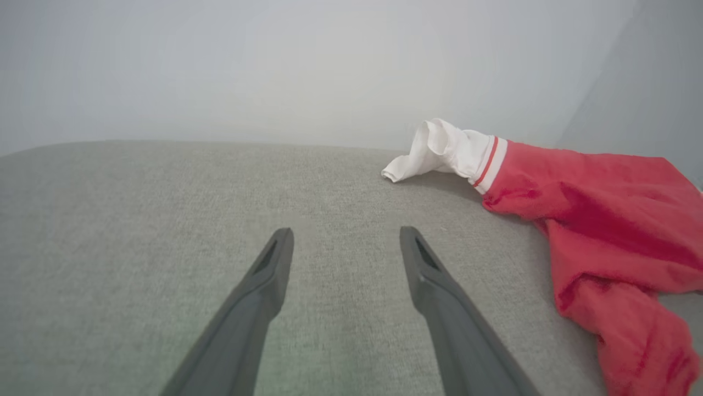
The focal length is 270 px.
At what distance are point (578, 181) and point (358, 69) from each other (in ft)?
1.14

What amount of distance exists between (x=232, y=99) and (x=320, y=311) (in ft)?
1.32

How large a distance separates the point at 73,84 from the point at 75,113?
4.9cm

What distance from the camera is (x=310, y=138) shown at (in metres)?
0.51

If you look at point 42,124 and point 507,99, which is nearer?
point 42,124

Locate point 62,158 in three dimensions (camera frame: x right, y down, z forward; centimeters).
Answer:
(-27.7, -3.0, 25.3)

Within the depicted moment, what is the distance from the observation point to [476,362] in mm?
57

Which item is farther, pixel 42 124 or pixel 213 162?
pixel 42 124

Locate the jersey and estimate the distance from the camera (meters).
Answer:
(604, 219), 0.192 meters

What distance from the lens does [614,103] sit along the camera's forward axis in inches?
24.26

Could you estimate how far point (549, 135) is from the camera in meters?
0.64

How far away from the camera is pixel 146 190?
0.22m

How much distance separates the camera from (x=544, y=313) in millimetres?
165

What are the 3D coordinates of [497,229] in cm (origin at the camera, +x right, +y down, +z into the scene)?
(12.3, 3.2, 22.2)

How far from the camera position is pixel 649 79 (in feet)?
1.96

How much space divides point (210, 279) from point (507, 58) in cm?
58.8

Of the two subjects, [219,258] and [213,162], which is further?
[213,162]

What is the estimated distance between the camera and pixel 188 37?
1.245ft
